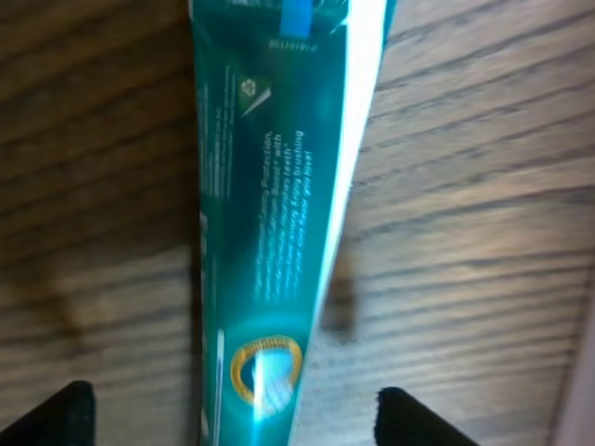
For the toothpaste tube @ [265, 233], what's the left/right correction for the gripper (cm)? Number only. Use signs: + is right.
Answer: +0.5
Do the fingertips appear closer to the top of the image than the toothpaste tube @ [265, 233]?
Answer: no
